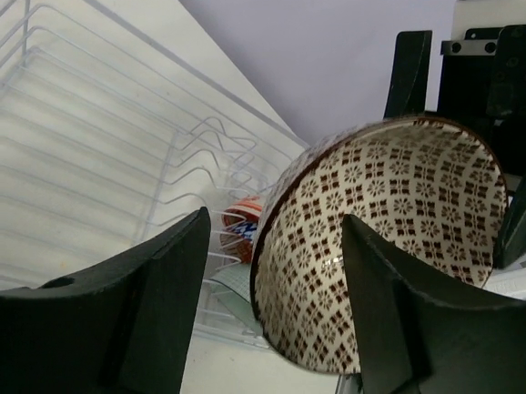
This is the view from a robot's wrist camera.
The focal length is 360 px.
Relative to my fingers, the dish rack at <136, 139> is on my left.
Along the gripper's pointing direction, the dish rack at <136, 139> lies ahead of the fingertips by 26.4cm.
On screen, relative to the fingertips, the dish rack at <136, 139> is higher.
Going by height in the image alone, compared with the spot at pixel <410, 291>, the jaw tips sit higher.
